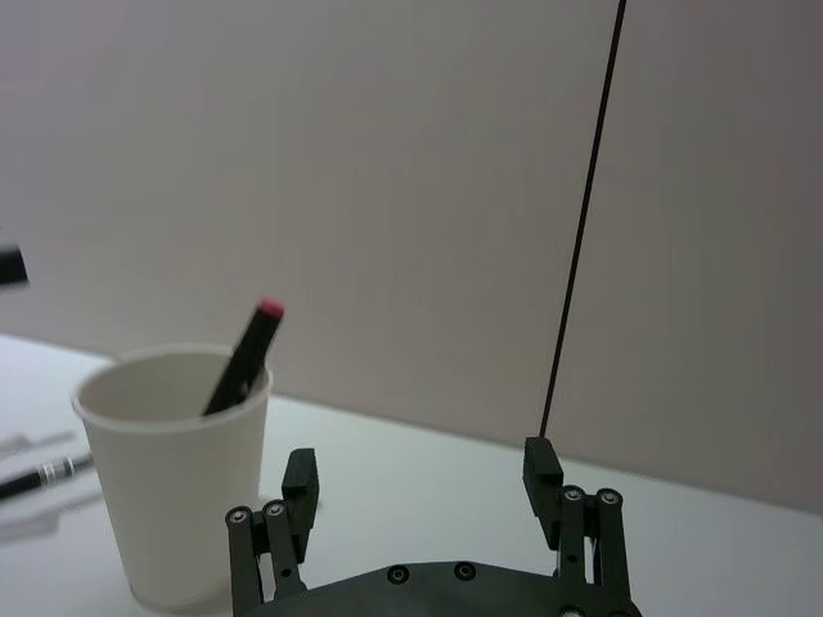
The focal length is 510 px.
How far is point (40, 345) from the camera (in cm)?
52.7
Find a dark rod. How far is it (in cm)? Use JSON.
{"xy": [596, 142], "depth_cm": 34.7}
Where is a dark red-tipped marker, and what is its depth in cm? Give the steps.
Pixel: (244, 366)
Opposite edges: (233, 354), (261, 369)
Apparent size = √((261 − 233)² + (369 − 354)²) = 32 px
Physical size ≈ 1.7 cm
Depth = focal length × physical size / apparent size = 510 × 1.7 / 32 = 27.1 cm
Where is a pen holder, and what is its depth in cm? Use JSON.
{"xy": [172, 465], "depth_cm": 23.1}
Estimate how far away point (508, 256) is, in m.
0.39
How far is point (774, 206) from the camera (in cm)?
32.8
